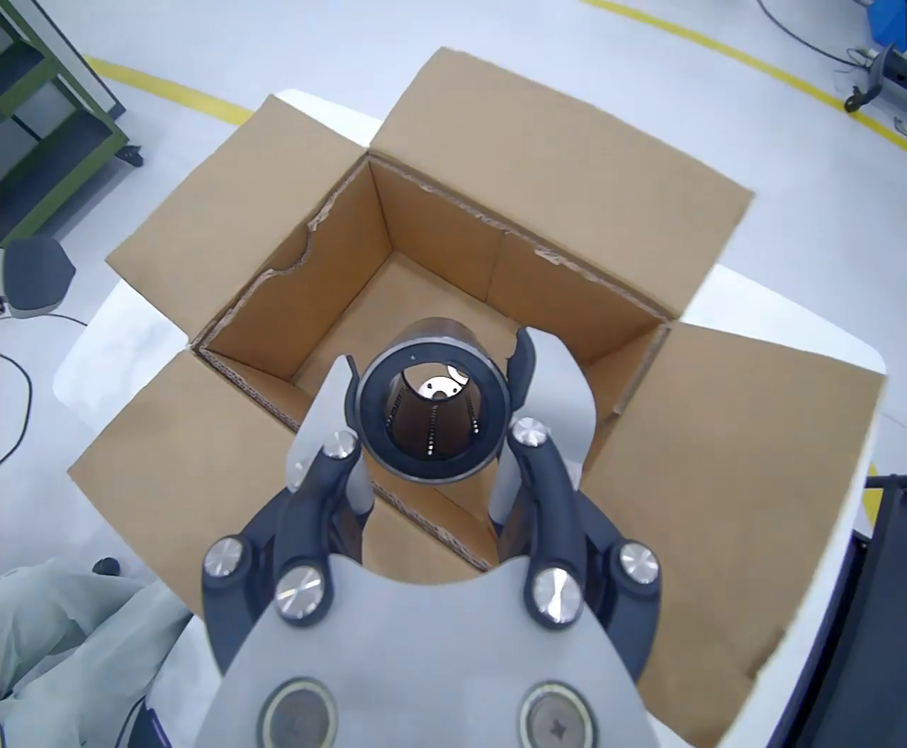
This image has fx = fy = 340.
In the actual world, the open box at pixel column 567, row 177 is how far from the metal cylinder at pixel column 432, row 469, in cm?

Approximately 27.7 cm.

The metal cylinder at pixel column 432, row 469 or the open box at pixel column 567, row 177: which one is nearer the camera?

The metal cylinder.

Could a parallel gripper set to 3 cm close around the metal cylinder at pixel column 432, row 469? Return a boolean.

False

